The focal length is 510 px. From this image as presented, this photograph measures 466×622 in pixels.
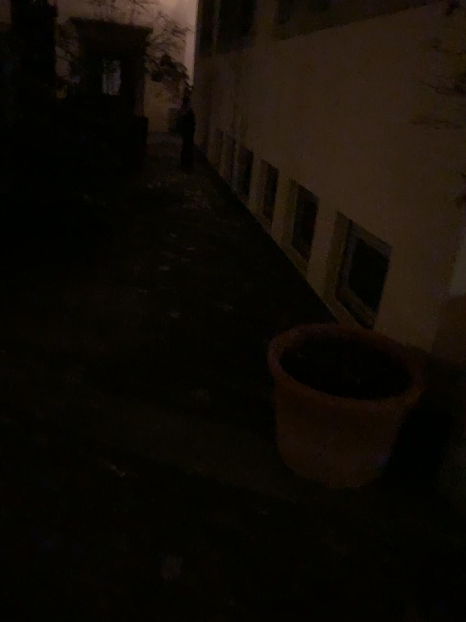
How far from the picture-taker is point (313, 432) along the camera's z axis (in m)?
1.81

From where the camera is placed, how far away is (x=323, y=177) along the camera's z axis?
11.0 ft

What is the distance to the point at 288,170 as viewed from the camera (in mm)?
4070

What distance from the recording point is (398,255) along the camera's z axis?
7.88ft

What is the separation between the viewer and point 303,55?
402 centimetres

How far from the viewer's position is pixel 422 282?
2158 mm

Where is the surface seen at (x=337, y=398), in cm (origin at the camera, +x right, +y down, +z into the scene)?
(36, 32, 175)

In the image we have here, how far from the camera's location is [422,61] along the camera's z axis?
2205 millimetres

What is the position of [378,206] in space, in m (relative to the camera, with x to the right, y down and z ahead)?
(0.75, -0.50, 2.63)

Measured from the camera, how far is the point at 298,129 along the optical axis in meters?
3.94

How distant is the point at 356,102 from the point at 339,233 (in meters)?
0.81

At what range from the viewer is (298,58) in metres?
4.12

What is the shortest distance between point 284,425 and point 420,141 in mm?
1346

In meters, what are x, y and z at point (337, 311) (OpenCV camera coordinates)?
(0.67, 0.04, 3.28)
